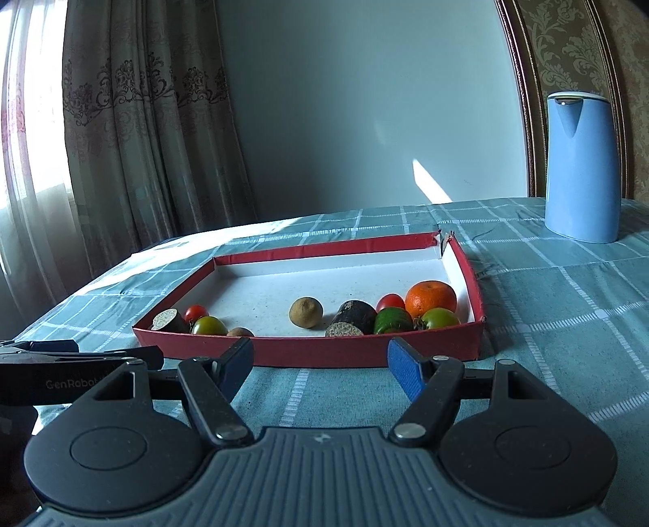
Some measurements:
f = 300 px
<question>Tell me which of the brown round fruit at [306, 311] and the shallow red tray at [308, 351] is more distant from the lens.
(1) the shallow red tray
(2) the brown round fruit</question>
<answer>2</answer>
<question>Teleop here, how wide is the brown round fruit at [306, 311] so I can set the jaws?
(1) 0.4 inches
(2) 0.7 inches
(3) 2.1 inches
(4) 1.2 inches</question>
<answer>4</answer>
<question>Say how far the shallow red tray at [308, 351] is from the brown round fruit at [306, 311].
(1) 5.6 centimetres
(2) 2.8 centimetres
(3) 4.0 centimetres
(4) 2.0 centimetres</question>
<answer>1</answer>
